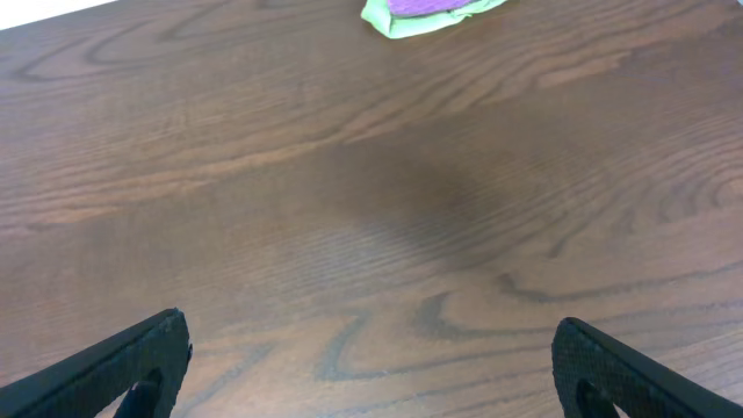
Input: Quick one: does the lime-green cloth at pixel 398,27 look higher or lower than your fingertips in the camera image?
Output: Higher
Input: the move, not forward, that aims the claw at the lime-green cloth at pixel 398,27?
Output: Right 1.4 inches, up 3.2 inches
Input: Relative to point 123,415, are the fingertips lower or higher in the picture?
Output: Higher
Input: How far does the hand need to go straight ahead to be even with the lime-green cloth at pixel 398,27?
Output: Approx. 17.2 inches
